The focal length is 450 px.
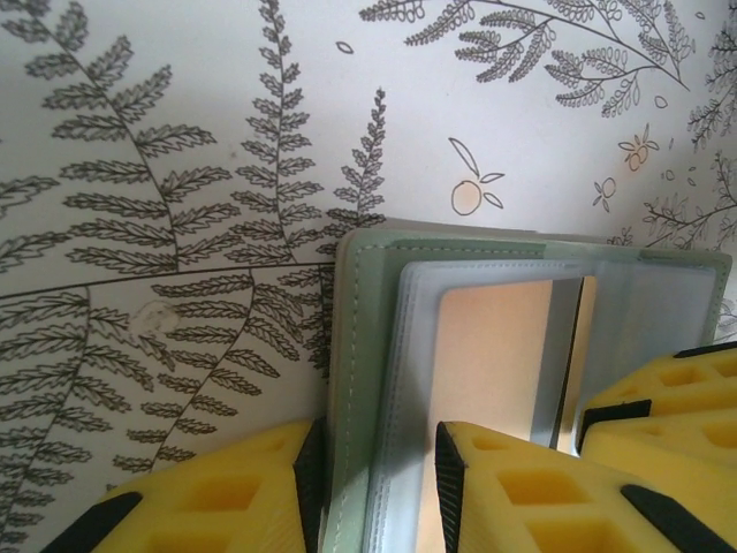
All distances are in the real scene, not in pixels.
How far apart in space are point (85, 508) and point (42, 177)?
0.055 m

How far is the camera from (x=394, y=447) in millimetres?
98

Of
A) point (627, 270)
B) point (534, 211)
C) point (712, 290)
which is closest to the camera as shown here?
point (534, 211)

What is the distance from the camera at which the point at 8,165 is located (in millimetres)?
60

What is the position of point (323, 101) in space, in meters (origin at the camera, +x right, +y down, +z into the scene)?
(-0.009, -0.031, 0.080)

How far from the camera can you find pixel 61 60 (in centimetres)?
6.1

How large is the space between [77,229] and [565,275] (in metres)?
0.111

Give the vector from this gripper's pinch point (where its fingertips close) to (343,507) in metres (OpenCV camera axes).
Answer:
(-0.008, 0.016, 0.003)

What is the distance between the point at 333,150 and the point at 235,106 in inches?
0.73

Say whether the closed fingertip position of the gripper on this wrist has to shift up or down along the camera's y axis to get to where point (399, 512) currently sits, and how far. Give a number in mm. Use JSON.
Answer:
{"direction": "down", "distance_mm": 20}

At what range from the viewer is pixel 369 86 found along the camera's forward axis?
3.29 inches

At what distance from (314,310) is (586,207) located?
8.2 centimetres

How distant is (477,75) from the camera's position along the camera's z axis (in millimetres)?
95

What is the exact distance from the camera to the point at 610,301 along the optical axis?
13.6 cm

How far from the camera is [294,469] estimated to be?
0.070 meters

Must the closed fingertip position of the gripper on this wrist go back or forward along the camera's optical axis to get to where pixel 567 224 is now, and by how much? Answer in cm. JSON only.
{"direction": "forward", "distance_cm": 2.7}

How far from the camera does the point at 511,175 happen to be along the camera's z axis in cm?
10.6

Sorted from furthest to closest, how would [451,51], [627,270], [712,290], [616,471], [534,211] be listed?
[712,290], [627,270], [534,211], [451,51], [616,471]

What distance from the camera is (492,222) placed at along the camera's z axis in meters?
0.107

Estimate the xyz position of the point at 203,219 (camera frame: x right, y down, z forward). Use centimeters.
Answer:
(-2.8, -1.0, 7.4)

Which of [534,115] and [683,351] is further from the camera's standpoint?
[683,351]

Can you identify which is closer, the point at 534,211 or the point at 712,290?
the point at 534,211

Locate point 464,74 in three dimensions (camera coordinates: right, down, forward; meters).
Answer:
(0.019, -0.042, 0.093)

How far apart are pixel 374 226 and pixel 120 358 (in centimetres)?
5.1

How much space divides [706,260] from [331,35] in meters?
0.157

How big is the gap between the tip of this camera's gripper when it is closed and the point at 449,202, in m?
0.053

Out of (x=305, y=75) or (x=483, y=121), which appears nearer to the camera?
(x=305, y=75)
